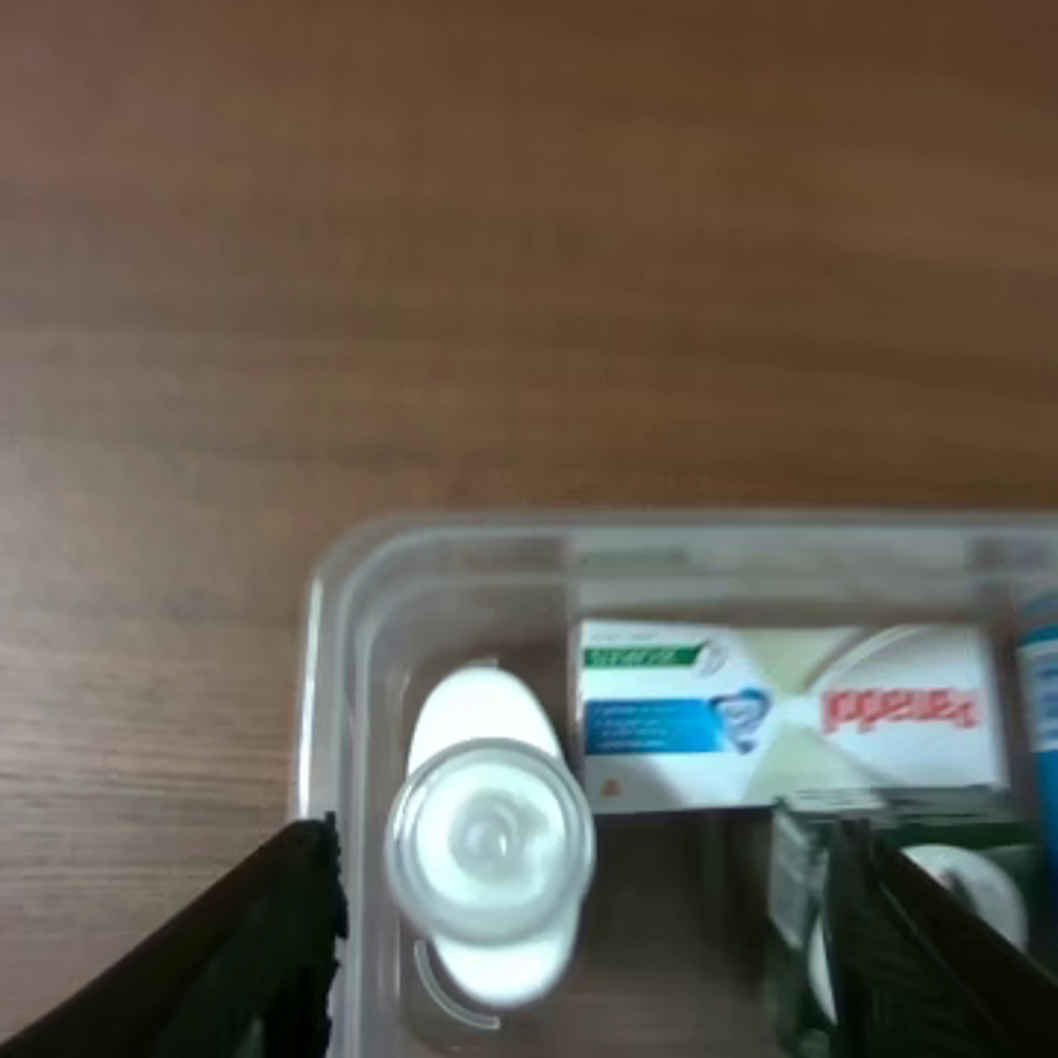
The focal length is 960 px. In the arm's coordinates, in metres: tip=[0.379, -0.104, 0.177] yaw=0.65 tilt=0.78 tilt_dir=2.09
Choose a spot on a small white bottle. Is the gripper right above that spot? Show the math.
Small white bottle: at (495, 853)
Where the gripper would land: (542, 861)
Offset right in the image ≈ -0.007 m
Offset up in the image ≈ 0.000 m
Image right, in the arm's axes = (cos(yaw), sin(yaw)) = (cos(0.65), sin(0.65)) = (0.796, 0.605)
Image up, in the arm's axes = (-sin(yaw), cos(yaw)) = (-0.605, 0.796)
Move = offset right · image right + offset up · image up = -0.007 · (0.796, 0.605) + 0.000 · (-0.605, 0.796) = (-0.006, -0.004) m
Target = tip + move = (0.379, -0.104) + (-0.006, -0.004) = (0.373, -0.108) m
Distance to move = √((-0.006)² + (-0.004)²) = 0.007 m
Lined up (within 0.02 m)? 0.007 < 0.02, so yes
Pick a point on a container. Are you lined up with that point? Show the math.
Container: at (330, 601)
Where the gripper would land: (542, 861)
Offset right in the image ≈ -0.038 m
Offset up in the image ≈ 0.047 m
Image right, in the arm's axes = (cos(yaw), sin(yaw)) = (cos(0.65), sin(0.65)) = (0.796, 0.605)
Image up, in the arm's axes = (-sin(yaw), cos(yaw)) = (-0.605, 0.796)
Move = offset right · image right + offset up · image up = -0.038 · (0.796, 0.605) + 0.047 · (-0.605, 0.796) = (-0.059, 0.014) m
Target = tip + move = (0.379, -0.104) + (-0.059, 0.014) = (0.320, -0.090) m
Distance to move = √((-0.059)² + 0.014²) = 0.061 m
Lined up (within 0.02 m)? 0.061 ≥ 0.02, so no
